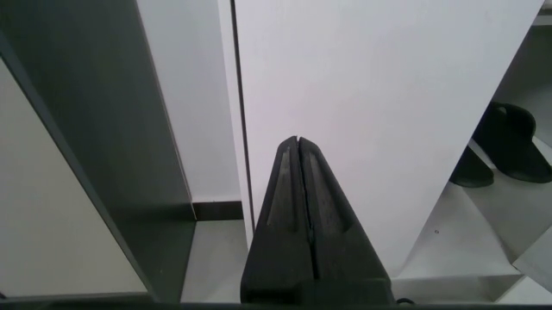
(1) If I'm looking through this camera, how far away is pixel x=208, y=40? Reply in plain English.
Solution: Estimated at 0.465 m.
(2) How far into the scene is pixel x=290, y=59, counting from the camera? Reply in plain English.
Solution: 0.229 m or so.
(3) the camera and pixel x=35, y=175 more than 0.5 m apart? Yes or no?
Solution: No.
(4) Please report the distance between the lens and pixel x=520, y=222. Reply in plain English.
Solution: About 0.479 m from the camera.
